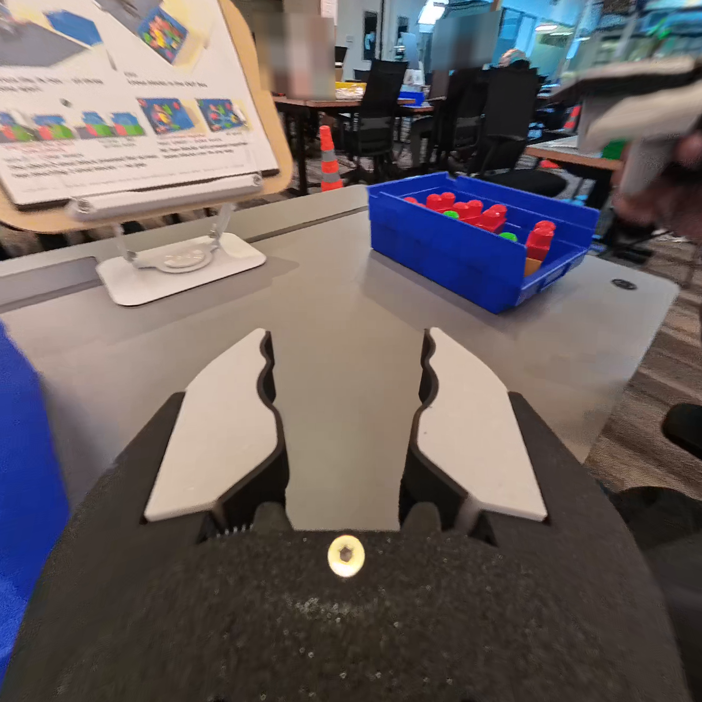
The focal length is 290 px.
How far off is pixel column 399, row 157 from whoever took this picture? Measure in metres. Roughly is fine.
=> 4.1 m
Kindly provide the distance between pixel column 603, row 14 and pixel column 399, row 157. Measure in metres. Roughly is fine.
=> 4.0 m
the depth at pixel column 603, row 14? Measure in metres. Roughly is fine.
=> 4.5 m
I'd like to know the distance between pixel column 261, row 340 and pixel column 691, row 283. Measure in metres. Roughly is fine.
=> 2.9 m
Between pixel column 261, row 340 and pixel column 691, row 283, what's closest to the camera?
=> pixel column 261, row 340
